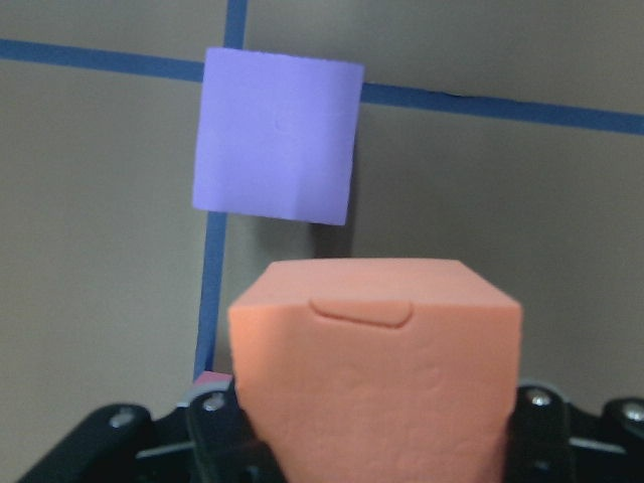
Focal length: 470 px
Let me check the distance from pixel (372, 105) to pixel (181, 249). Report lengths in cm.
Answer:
12.2 cm
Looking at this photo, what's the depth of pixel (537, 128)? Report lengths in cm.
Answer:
23.6 cm
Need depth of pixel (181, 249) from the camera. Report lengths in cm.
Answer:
24.4 cm
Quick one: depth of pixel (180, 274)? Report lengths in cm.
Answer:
24.6 cm
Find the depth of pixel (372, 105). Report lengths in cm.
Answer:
23.6 cm
